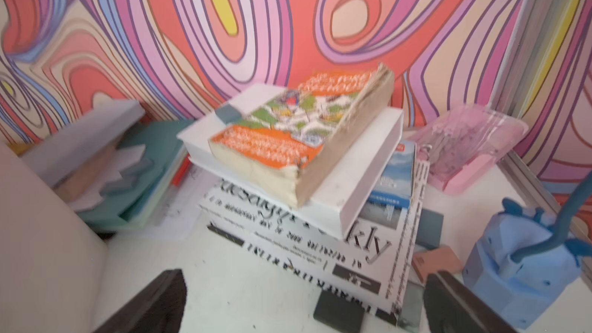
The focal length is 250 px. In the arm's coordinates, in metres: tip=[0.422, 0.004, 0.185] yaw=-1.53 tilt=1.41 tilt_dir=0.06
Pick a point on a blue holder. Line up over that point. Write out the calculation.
Blue holder: at (522, 268)
Going straight down, the gripper lands: below the picture
Error right in the picture ≈ 0.147 m
Error up in the picture ≈ 0.053 m
Picture right, in the arm's axes = (cos(yaw), sin(yaw)) = (cos(-1.53), sin(-1.53)) = (0.041, -0.999)
Picture up, in the arm's axes = (-sin(yaw), cos(yaw)) = (0.999, 0.041)
Move = error right × picture right + error up × picture up = 0.147 × (0.041, -0.999) + 0.053 × (0.999, 0.041) = (0.059, -0.145) m
New position = tip + move = (0.422, 0.004) + (0.059, -0.145) = (0.481, -0.141) m
Distance to move = √(0.059² + (-0.145)²) = 0.157 m
Lined up to begin with (within 0.02 m)? 0.157 ≥ 0.02, so no
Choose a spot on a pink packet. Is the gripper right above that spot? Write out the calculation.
Pink packet: at (468, 144)
Going straight down, the gripper lands: below the picture
Error right in the picture ≈ 0.226 m
Error up in the picture ≈ 0.266 m
Picture right, in the arm's axes = (cos(yaw), sin(yaw)) = (cos(-1.53), sin(-1.53)) = (0.041, -0.999)
Picture up, in the arm's axes = (-sin(yaw), cos(yaw)) = (0.999, 0.041)
Move = error right × picture right + error up × picture up = 0.226 × (0.041, -0.999) + 0.266 × (0.999, 0.041) = (0.275, -0.215) m
New position = tip + move = (0.422, 0.004) + (0.275, -0.215) = (0.697, -0.211) m
Distance to move = √(0.275² + (-0.215)²) = 0.349 m
Lined up (within 0.02 m)? 0.349 ≥ 0.02, so no
